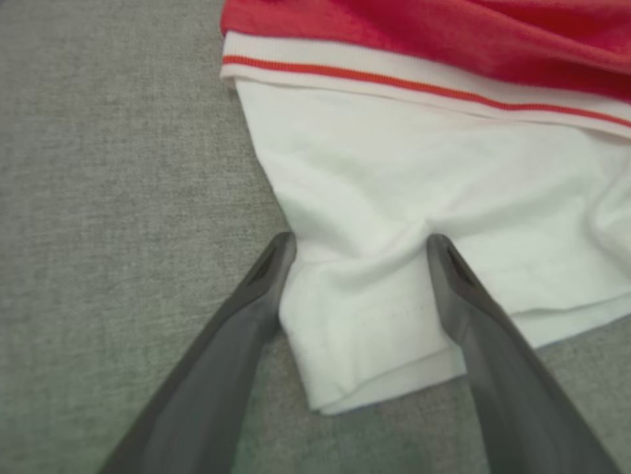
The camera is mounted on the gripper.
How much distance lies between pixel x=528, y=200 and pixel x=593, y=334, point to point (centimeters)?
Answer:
4.5 cm.
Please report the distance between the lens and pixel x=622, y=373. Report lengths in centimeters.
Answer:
8.5 cm.
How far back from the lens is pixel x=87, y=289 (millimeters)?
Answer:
87 mm.
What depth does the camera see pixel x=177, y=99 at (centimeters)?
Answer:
11.3 cm.
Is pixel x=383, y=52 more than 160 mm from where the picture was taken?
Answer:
No.
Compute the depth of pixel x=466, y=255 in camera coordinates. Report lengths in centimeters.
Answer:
9.6 cm.
